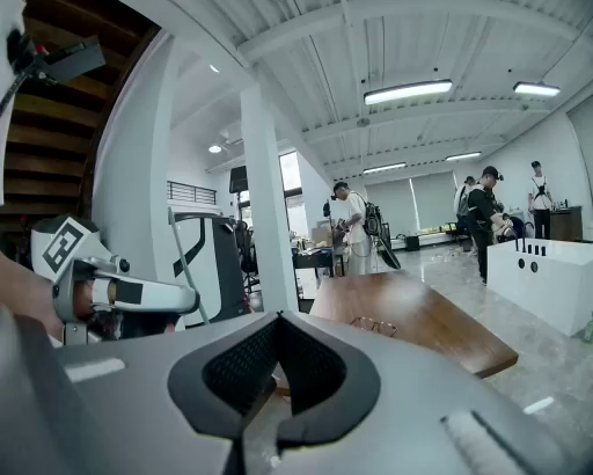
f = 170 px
proximity winner the surface at (138, 212) vs the surface at (319, 146) ... The surface at (138, 212).
camera range to the surface at (410, 116) ... 2.22 metres.
the surface at (162, 324) camera distance ... 0.15 metres.
3D dist the surface at (319, 146) to the surface at (410, 116) ... 1.91 metres.
the surface at (397, 90) camera range ... 1.52 metres.
estimated depth of the surface at (266, 300) ... 1.45 metres.
the surface at (251, 78) z-depth ... 1.29 metres.
